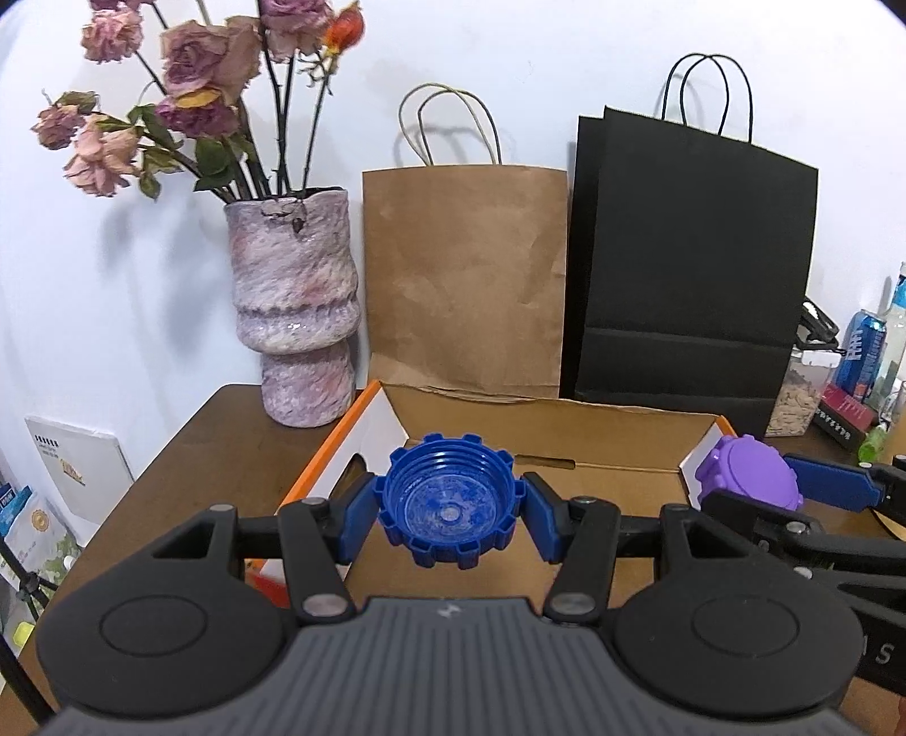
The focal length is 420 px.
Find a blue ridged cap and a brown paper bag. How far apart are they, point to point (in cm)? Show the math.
Blue ridged cap: pixel (452, 501), depth ≈ 14.3 cm
Brown paper bag: pixel (465, 278), depth ≈ 38.9 cm
Difference in the image plane ≈ 13.7 cm
Depth difference = 38.9 - 14.3 = 24.6 cm
Straight-line distance = √(difference in the image plane² + depth difference²) = √(13.7² + 24.6²) = 28.2 cm
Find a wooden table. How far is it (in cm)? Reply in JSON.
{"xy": [210, 453], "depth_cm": 37.6}
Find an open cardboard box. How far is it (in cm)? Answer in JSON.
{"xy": [544, 422], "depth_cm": 36.6}
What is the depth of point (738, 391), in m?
0.37
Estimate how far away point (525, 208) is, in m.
0.36
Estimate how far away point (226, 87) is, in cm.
21.0
